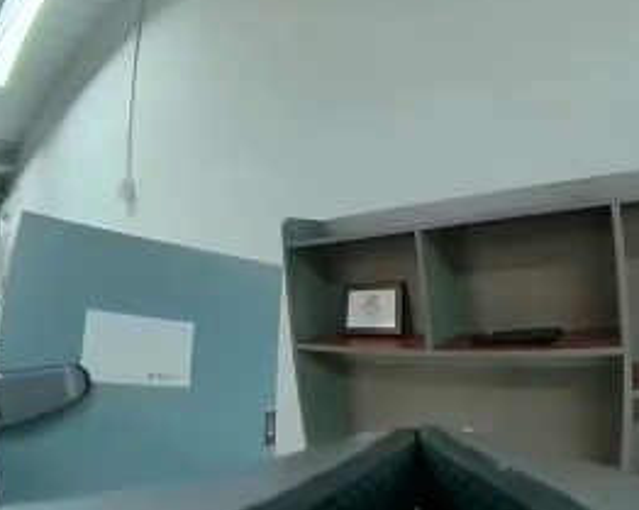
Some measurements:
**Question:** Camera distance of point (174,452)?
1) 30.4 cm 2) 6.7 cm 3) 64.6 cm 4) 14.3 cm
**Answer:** 1) 30.4 cm

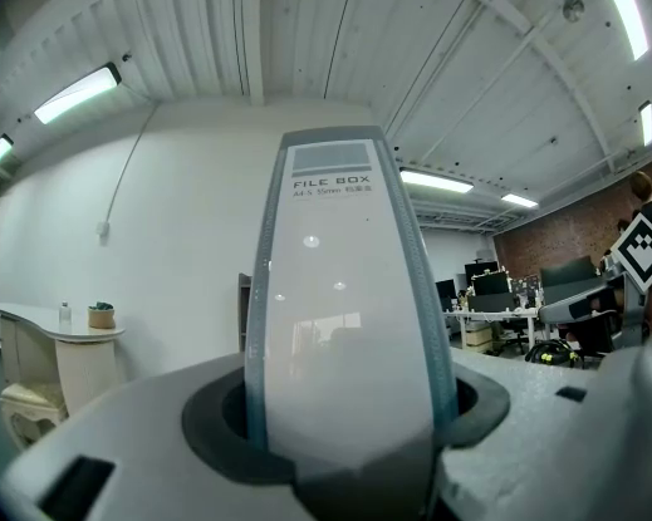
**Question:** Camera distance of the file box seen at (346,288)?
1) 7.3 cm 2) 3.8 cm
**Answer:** 1) 7.3 cm

